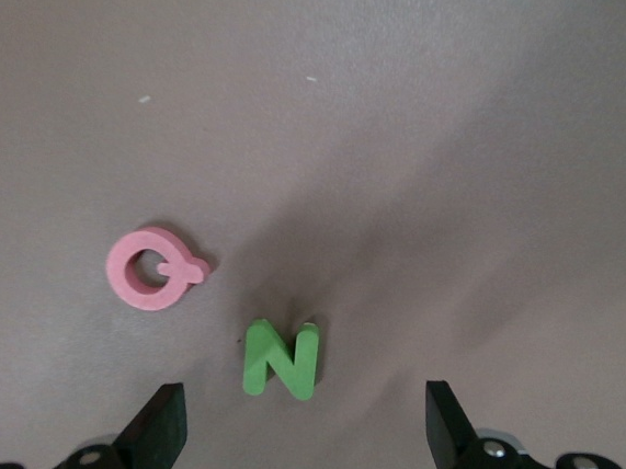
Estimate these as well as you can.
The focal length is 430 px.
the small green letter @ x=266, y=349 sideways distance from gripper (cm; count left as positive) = 1.6
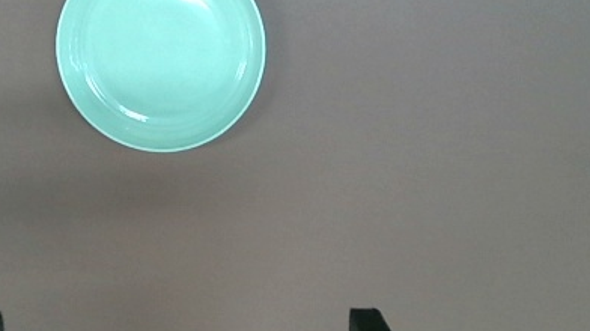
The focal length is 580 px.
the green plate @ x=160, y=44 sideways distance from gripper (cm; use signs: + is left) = 3.9
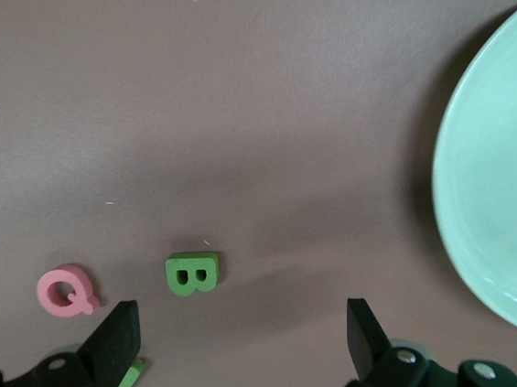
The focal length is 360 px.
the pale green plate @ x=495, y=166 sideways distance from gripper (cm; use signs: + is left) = -14.1
